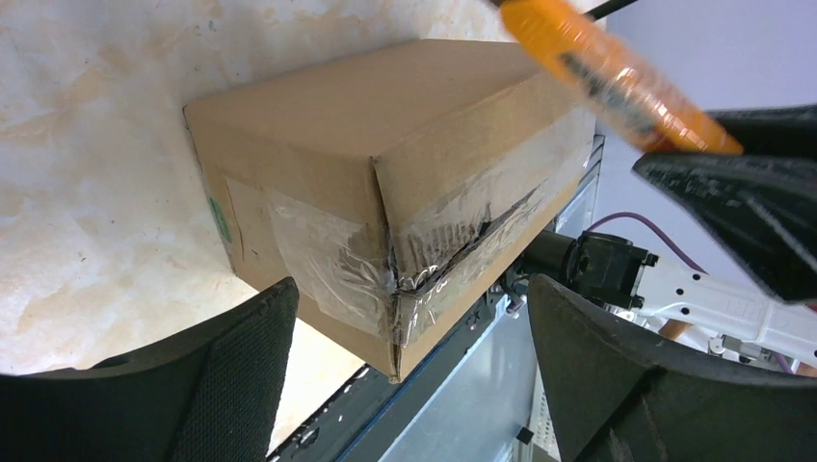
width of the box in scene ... 0.181 m.
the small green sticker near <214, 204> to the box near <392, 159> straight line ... 0.123 m.
